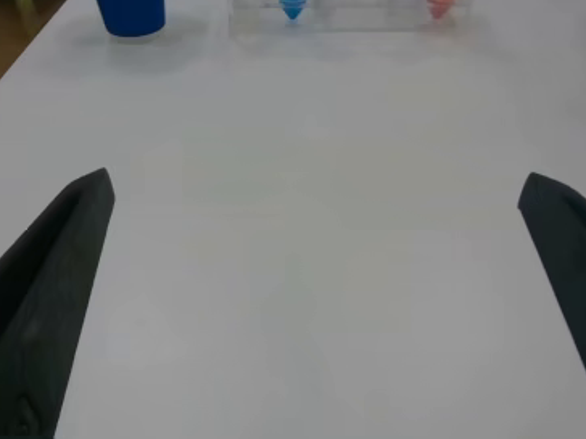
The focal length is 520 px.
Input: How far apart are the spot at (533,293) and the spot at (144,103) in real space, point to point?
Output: It's about 311mm.
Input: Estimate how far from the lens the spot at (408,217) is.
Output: I'd say 324mm.
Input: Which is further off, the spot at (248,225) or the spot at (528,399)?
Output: The spot at (248,225), I'd say.
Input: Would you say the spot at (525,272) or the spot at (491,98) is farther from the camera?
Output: It's the spot at (491,98).
